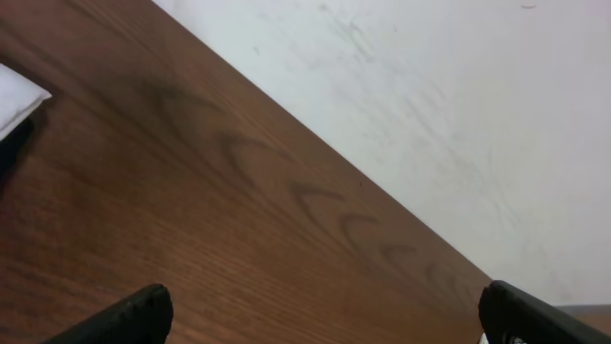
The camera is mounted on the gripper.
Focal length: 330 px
wrist-cam gripper alignment to the white fabric at 23,95 (inches): left 7.4 and up 1.2
remaining end effector advance to the white fabric at 23,95 (inches): 5.3
